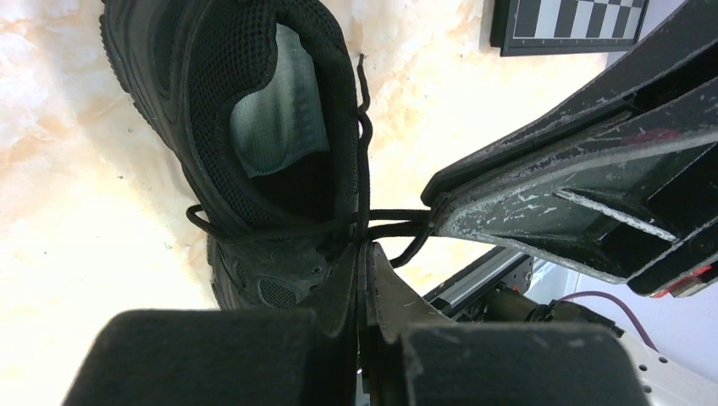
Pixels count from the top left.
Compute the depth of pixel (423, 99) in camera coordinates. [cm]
Around 31.4 cm.

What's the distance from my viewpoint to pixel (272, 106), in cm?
Roughly 17.9 cm.

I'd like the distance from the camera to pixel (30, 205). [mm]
The depth is 175 mm.

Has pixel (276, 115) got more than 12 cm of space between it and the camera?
yes

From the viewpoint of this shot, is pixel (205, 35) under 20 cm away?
yes

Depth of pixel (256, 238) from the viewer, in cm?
It's roughly 15.0 cm from the lens.

